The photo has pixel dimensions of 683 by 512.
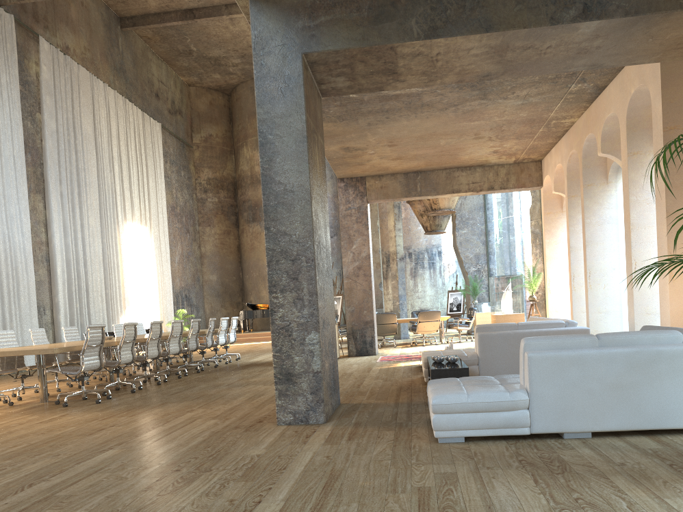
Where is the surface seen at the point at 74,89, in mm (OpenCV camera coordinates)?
(-7624, -4719, 17999)

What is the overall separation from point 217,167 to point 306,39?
23.8 meters

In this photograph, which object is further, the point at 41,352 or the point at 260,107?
the point at 41,352

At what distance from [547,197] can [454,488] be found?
10.6 m

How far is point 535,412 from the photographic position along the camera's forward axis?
162 inches

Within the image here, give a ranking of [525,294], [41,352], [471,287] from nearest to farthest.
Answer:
[41,352] → [471,287] → [525,294]

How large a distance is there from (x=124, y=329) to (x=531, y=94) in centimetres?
663

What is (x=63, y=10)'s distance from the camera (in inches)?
722

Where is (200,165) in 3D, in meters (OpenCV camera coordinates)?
(-6.40, -4.05, 28.16)

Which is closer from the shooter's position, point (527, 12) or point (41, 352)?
point (527, 12)

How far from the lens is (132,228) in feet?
67.8

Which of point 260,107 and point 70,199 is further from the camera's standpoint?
point 70,199

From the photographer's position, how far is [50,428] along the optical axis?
5869 millimetres

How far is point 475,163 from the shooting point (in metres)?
12.6

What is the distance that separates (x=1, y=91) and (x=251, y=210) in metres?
13.8

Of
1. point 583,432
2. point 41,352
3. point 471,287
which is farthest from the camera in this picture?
point 471,287

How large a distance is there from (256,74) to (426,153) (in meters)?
6.48

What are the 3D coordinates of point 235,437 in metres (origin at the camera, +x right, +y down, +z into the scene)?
(-0.88, 1.50, 4.83)

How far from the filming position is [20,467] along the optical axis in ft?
13.8

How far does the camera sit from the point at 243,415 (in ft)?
19.4

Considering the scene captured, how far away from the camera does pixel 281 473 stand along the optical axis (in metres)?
3.63

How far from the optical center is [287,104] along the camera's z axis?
18.1ft

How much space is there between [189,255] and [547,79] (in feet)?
66.8
